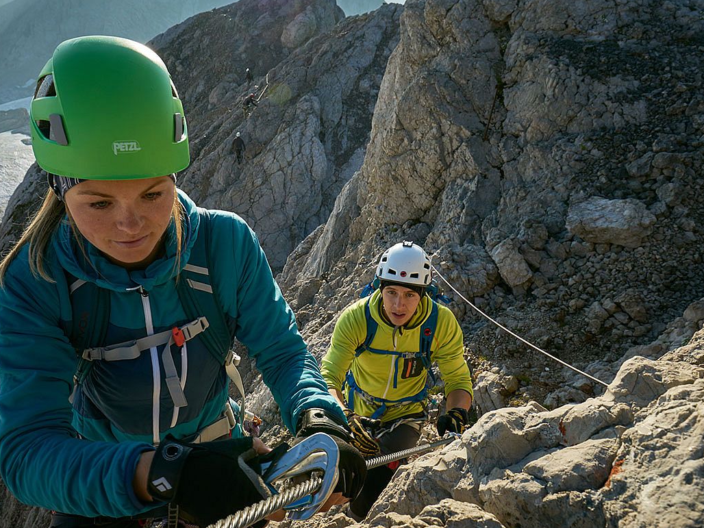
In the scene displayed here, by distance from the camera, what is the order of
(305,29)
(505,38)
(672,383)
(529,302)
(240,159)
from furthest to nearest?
(305,29) → (240,159) → (505,38) → (529,302) → (672,383)

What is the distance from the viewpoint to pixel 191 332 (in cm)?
289

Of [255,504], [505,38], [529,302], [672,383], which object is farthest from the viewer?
[505,38]

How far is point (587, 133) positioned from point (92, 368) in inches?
339

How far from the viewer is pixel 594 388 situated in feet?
22.1

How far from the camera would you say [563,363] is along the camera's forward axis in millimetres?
6916

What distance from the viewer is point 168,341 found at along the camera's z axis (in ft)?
9.30

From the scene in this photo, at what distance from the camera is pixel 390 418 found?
6.08 metres

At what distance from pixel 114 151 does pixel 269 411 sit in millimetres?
8235

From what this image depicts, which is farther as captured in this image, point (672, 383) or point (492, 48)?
point (492, 48)

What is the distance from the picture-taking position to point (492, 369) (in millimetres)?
7635

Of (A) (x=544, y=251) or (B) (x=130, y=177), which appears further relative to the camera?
(A) (x=544, y=251)

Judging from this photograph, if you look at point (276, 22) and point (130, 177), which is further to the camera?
point (276, 22)

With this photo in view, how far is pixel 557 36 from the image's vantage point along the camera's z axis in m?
10.2

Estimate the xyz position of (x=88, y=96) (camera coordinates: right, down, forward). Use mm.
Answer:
(-1273, -810, 2511)

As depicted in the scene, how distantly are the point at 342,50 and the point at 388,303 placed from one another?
74.2 feet

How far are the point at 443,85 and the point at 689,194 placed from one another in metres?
4.73

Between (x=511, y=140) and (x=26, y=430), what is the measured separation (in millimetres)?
9285

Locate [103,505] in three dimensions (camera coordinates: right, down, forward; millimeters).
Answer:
(-1010, 975, 2147)

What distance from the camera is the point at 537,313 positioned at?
7958 millimetres

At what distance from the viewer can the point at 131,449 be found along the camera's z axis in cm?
221

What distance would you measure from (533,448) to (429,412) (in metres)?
3.55

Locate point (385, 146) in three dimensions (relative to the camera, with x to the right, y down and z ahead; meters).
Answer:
(0.68, -2.54, 11.92)
